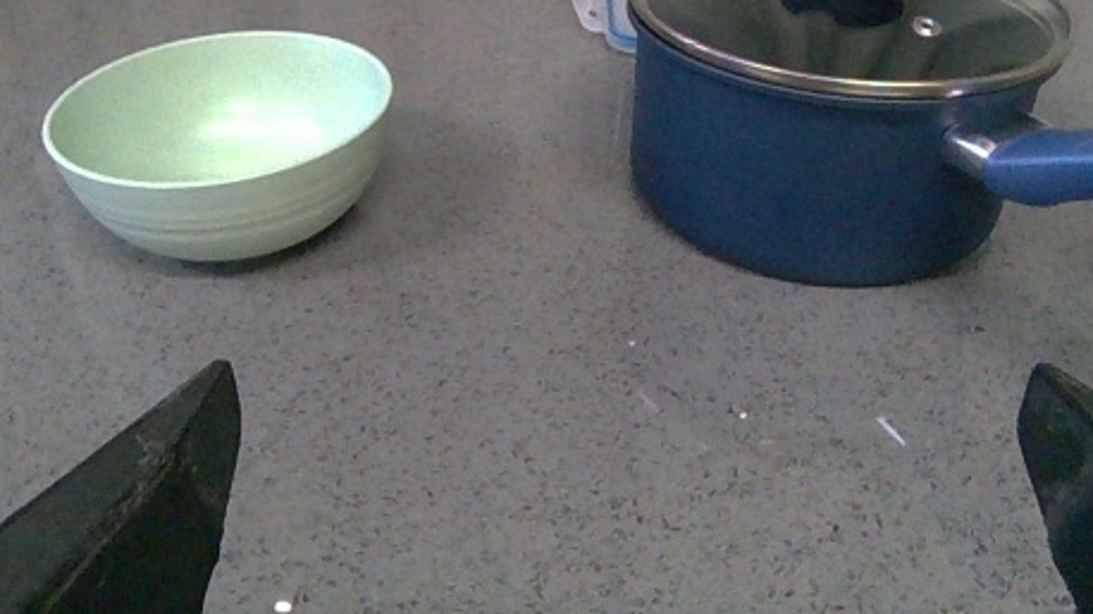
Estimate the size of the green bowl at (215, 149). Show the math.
Actual span ≈ 12.2 cm
Edge pixels: (44, 145), (383, 145)
Span in the image = 383 - 44 = 339 px
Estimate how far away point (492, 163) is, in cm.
43.8
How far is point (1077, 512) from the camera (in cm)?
9.0
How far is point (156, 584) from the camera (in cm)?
8.2
